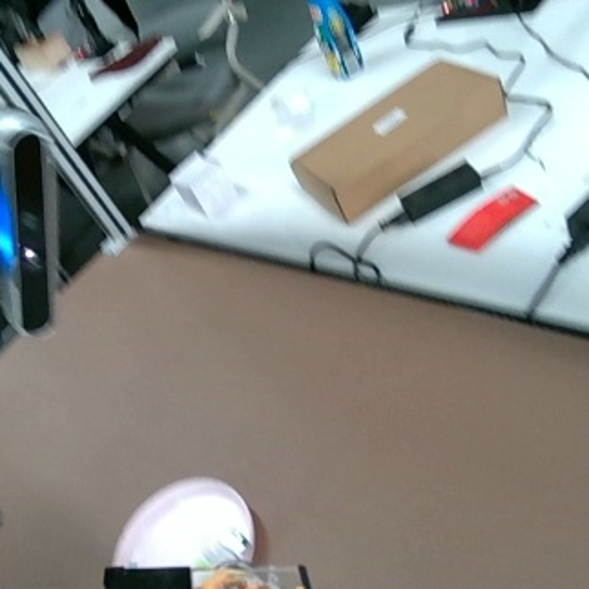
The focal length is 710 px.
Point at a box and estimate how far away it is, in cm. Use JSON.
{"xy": [449, 104], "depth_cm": 103.8}
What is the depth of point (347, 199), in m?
1.045
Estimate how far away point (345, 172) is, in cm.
105.3
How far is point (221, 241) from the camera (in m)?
1.217
